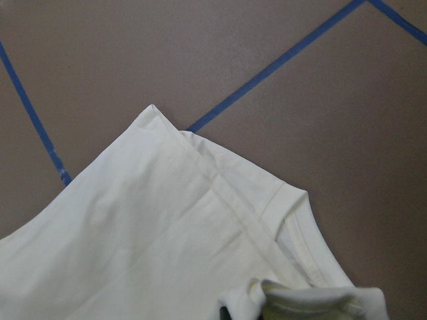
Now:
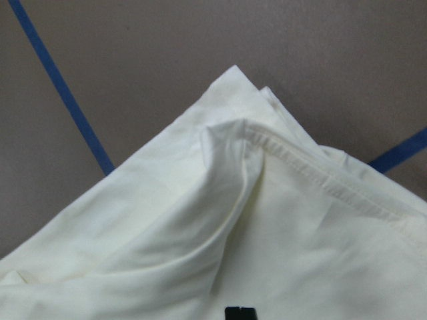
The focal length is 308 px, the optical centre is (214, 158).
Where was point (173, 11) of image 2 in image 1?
[97, 61]
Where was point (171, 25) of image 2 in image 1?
[96, 69]
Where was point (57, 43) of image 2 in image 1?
[28, 82]
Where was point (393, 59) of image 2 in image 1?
[206, 79]
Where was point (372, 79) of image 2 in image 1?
[196, 89]
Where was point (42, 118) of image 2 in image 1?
[13, 125]
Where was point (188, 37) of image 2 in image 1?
[105, 74]
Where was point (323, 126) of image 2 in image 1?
[173, 114]
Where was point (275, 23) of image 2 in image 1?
[150, 65]
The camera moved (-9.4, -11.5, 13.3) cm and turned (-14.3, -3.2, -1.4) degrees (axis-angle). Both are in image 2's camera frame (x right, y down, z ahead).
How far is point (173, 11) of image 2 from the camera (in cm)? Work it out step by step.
Same point in image 1: (97, 61)
Lens distortion: small
With the camera's turn undone = (97, 61) rotated by (14.3, 3.2, 1.4) degrees = (107, -33)
Disparity in x = 107 − 173 = -66 px
Pixels from centre = 107 − 214 = -107 px
Depth = (focal length × move right − pixels from centre × move ahead) / disparity = (308 × (-9.4) − (-107) × 13.3) / (-66) = (-2895.2 − (-1423.1)) / (-66) = -1472.1 / (-66) = 22.3 cm
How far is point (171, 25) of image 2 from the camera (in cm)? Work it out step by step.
Same point in image 1: (96, 69)
Lens distortion: small
With the camera's turn undone = (96, 69) rotated by (14.3, 3.2, 1.4) degrees = (107, -23)
Disparity in x = 107 − 171 = -64 px
Pixels from centre = 107 − 214 = -107 px
Depth = (focal length × move right − pixels from centre × move ahead) / disparity = (308 × (-9.4) − (-107) × 13.3) / (-64) = (-2895.2 − (-1423.1)) / (-64) = -1472.1 / (-64) = 23.0 cm
